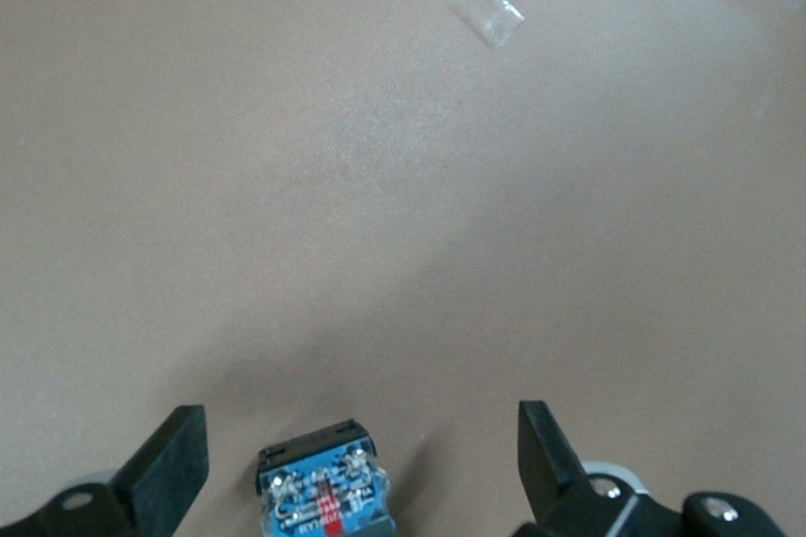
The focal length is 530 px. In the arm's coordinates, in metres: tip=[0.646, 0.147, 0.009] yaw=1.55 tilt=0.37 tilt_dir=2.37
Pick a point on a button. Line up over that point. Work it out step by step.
Button: at (324, 496)
Spot straight below the gripper: (354, 404)
Gap right in the picture ≈ -0.014 m
Gap up in the picture ≈ -0.020 m
Picture right, in the arm's axes = (cos(yaw), sin(yaw)) = (cos(1.55), sin(1.55)) = (0.021, 1.000)
Picture up, in the arm's axes = (-sin(yaw), cos(yaw)) = (-1.000, 0.021)
Move = gap right · picture right + gap up · picture up = -0.014 · (0.021, 1.000) + (-0.020) · (-1.000, 0.021) = (0.020, -0.014) m
Goal = tip + move = (0.646, 0.147) + (0.020, -0.014) = (0.666, 0.133) m
Distance to move = √(0.020² + (-0.014)²) = 0.024 m
Lined up already (within 0.02 m)? 0.024 ≥ 0.02, so no
